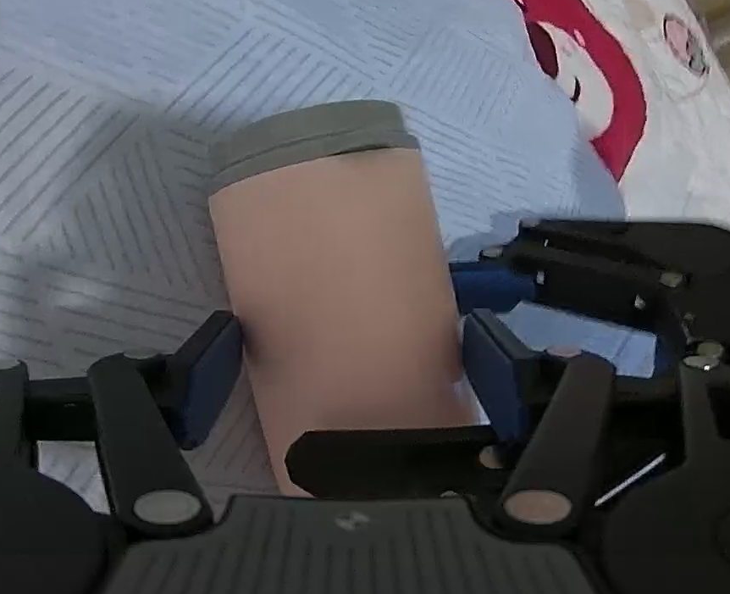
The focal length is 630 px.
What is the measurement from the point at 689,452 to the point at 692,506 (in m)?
0.014

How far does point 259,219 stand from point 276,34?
0.105m

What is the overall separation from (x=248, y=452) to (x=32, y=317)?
0.249ft

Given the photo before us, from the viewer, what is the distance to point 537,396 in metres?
0.115

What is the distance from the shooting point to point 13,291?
0.154 metres

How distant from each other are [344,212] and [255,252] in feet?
0.079

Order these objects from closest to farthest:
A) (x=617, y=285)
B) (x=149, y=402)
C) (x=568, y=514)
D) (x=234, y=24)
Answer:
(x=568, y=514) < (x=149, y=402) < (x=617, y=285) < (x=234, y=24)

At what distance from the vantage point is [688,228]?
200mm

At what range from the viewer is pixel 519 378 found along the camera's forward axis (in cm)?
11.9

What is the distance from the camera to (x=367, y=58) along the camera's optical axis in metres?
0.245

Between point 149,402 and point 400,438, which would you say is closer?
point 149,402

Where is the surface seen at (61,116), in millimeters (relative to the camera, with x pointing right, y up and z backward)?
(-91, 51, -167)

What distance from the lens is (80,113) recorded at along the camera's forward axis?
0.558 feet

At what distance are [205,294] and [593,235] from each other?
0.426 feet

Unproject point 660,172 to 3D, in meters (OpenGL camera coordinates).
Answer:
(0.226, 0.087, -0.438)

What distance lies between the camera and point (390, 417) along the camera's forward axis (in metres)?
0.155

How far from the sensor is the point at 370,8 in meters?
0.250

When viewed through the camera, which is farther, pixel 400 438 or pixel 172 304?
pixel 172 304

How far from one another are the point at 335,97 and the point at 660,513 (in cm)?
20.3

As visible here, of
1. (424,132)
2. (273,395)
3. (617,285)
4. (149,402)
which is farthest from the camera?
(424,132)

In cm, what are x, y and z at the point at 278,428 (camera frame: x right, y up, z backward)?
(-2.2, -3.5, -16.3)

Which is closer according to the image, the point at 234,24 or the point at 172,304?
the point at 172,304

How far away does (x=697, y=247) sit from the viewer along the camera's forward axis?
18.9cm
